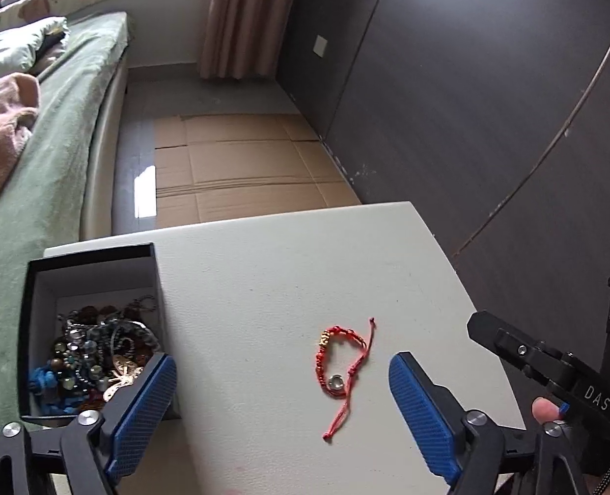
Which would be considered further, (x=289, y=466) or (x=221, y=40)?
(x=221, y=40)

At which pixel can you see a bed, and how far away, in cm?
(48, 205), 25.8 cm

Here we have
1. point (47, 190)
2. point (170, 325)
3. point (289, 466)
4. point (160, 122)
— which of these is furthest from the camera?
point (160, 122)

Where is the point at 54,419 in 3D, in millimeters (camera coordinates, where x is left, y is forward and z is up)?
(138, 103, -93)

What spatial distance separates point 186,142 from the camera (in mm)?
1056

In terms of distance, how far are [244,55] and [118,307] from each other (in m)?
1.51

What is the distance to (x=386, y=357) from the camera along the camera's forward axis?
253 millimetres

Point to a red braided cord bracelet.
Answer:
[339,365]

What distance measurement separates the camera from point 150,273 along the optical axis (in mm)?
214

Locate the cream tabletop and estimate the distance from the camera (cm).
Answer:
(278,274), 27.7 cm

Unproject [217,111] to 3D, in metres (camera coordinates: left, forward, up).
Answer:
(0.384, 1.242, 0.632)

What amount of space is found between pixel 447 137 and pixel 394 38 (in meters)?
0.39

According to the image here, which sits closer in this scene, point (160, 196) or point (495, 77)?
point (495, 77)

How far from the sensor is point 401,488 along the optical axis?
18.0cm

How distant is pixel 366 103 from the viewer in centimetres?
95.8

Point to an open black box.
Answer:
(32, 324)

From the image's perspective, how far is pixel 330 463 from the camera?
0.18 meters

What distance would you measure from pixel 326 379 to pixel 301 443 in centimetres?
5.7

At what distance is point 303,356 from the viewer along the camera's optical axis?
0.772ft

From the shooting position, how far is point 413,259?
13.18 inches

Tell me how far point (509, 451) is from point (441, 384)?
0.722ft
